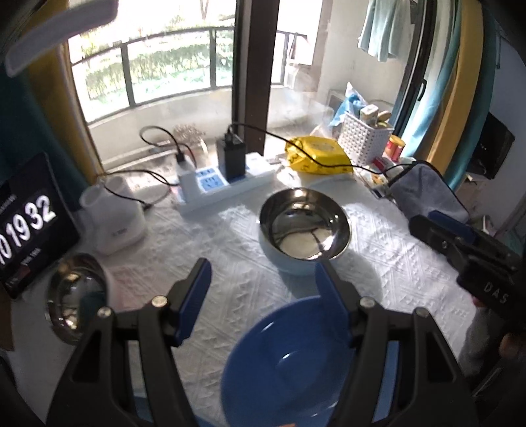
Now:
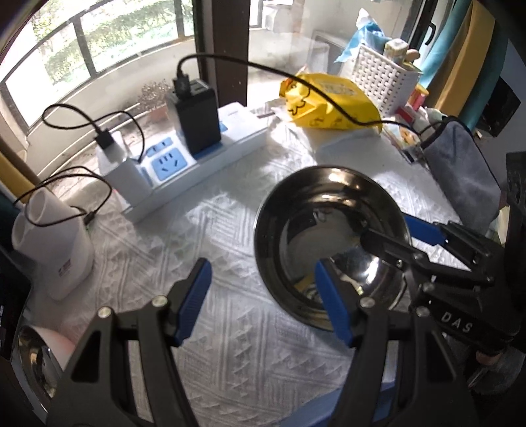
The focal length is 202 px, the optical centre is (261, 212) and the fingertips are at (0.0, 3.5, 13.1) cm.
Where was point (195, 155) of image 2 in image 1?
[229, 180]
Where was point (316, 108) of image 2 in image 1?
[304, 158]
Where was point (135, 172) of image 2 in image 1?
[195, 180]
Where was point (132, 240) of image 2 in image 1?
[180, 223]
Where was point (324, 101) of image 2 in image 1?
[309, 154]
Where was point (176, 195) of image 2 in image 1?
[214, 202]
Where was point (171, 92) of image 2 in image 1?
[221, 140]
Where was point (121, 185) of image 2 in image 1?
[186, 186]
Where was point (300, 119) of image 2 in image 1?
[294, 165]
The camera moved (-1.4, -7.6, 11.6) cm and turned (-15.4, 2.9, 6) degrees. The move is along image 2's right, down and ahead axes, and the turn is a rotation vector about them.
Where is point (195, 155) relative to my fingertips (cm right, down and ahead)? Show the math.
Match in image 1: (229, 180)
Lens distortion: too large to triangulate
Depth ≈ 19.3 cm
Right of the camera ≈ -6.7 cm
Down from the camera ≈ -5.8 cm
From the fingertips = (right, down, depth) - fingertips = (-6.7, -5.8, 19.3) - (0.0, 3.5, 13.1) = (-6.7, -9.3, 6.2) cm
Would the fingertips close on that exact spot? no
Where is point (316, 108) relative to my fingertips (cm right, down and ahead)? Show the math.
Match in image 1: (304, 158)
Lens distortion: too large to triangulate
Depth ≈ 18.7 cm
Right of the camera ≈ 5.8 cm
Down from the camera ≈ -11.0 cm
From the fingertips = (right, down, depth) - fingertips = (5.8, -11.0, 18.7) - (0.0, 3.5, 13.1) = (5.8, -14.5, 5.6) cm
Would the fingertips close on that exact spot? no
